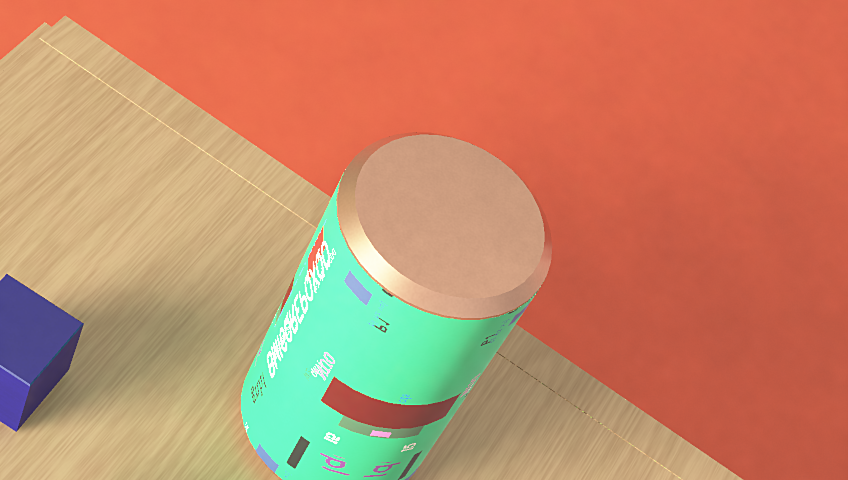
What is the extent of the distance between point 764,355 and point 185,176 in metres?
0.49

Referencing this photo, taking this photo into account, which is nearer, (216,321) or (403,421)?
(403,421)

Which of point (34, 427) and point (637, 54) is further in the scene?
point (637, 54)

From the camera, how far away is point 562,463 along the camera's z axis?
2.030ft

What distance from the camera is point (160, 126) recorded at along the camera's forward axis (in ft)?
2.12

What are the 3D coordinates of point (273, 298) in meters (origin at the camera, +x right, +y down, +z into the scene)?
(-0.053, 0.021, 0.619)

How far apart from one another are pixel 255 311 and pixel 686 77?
0.60 m

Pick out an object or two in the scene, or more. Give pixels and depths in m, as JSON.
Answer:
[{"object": "can", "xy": [394, 310], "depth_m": 0.491}]

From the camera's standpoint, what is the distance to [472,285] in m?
0.49

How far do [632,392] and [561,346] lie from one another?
4.7cm

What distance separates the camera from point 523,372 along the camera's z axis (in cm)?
63.6

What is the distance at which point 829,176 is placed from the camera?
113.7 cm

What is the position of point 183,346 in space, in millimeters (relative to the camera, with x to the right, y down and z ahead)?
(-82, 36, 595)

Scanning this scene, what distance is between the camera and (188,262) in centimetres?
61.6

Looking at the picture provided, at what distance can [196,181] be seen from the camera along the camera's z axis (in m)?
0.64

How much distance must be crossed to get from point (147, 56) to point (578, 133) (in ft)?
0.88

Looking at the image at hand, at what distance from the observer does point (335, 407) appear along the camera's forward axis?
1.750ft

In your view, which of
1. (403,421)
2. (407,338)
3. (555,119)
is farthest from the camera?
(555,119)
